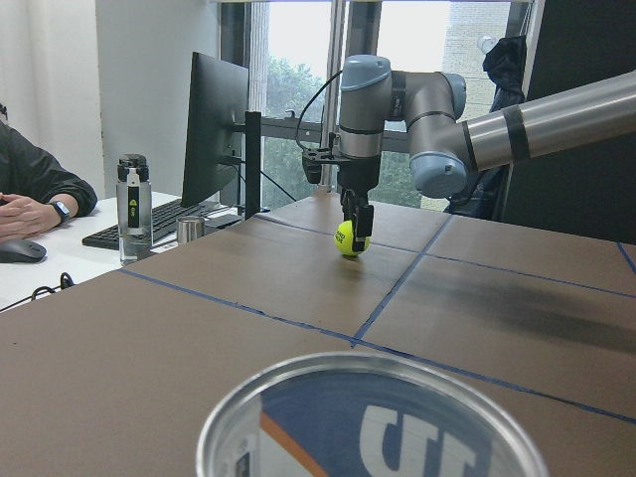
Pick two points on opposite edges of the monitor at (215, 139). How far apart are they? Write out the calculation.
Real size ≈ 31.2 cm
Endpoints: (211, 195), (221, 61)
Size in pixels = √((221 - 211)² + (195 - 61)²) = 134 px
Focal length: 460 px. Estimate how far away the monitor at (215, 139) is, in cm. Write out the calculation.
Distance from the camera = focal length × real size / size in pixels = 460 × 31.2 / 134 = 107.1 cm
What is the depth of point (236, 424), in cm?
41.2
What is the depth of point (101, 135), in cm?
220.4
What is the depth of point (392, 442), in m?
0.41
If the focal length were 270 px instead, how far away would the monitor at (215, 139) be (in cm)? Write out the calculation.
Distance from the camera = focal length × real size / size in pixels = 270 × 31.2 / 134 = 62.9 cm
